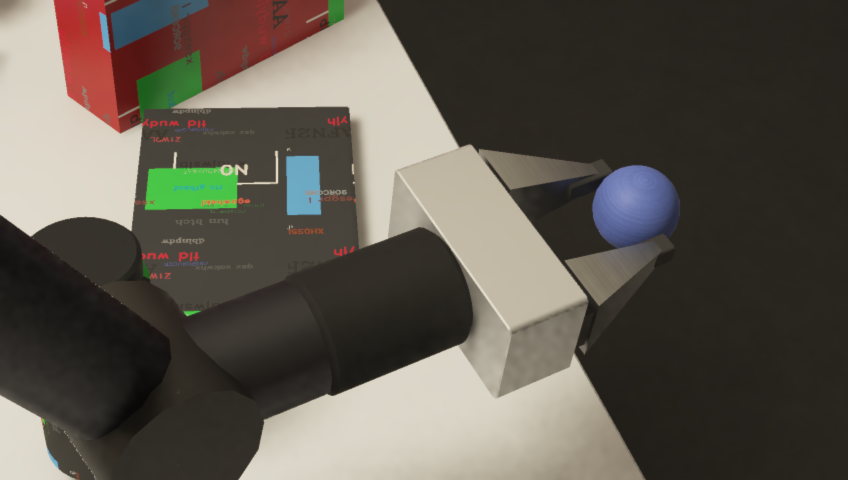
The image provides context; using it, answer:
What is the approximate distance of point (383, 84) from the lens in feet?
3.386

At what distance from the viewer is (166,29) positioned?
3.149ft

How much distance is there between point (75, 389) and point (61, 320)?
0.033m

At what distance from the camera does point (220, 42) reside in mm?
1004

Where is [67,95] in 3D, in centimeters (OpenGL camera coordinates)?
(-24.5, 9.9, -100.5)

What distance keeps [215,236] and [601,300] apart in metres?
0.336

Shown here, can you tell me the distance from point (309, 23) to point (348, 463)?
0.403 metres

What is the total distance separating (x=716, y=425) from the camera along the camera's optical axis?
6.399 feet

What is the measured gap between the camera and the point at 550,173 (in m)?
0.665

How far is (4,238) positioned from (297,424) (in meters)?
0.350

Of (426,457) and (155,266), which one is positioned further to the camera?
(155,266)

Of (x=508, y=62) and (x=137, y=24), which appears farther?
(x=508, y=62)

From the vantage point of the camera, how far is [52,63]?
103.5 centimetres

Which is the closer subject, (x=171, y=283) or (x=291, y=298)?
(x=291, y=298)

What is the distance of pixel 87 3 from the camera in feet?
3.033

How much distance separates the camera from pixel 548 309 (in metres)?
0.597

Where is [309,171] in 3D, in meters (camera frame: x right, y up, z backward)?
(-0.073, 0.044, -0.933)
